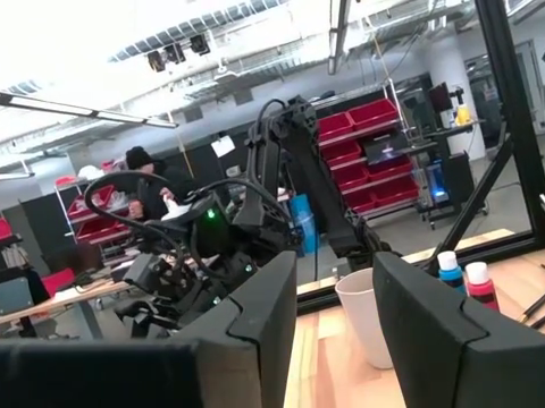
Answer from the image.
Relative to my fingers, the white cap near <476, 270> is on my right.
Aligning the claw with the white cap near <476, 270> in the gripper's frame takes 22.1 centimetres to the right and 19.3 centimetres down.
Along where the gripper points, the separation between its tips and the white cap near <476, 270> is 33.9 centimetres.
